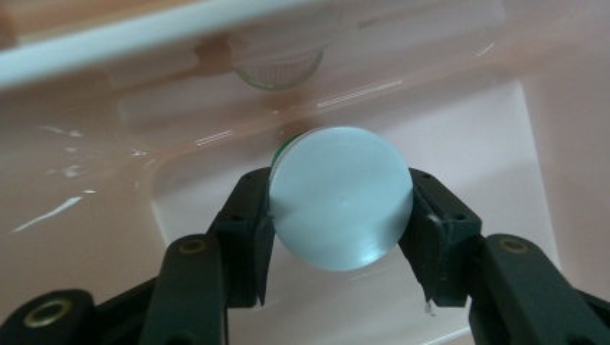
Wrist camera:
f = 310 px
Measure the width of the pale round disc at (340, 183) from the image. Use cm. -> It measures about 4.0 centimeters.
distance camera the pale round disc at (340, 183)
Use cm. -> 8.5 centimeters or so.
